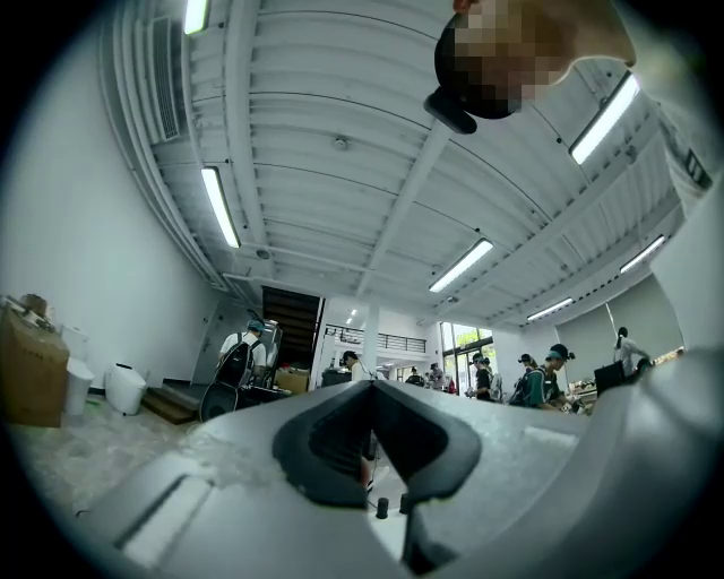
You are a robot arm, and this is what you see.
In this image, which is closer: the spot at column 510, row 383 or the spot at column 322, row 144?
spot at column 322, row 144
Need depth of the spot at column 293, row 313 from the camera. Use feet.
11.7
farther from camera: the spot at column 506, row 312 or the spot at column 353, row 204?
spot at column 506, row 312
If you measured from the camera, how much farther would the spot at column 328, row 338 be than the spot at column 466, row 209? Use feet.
6.5
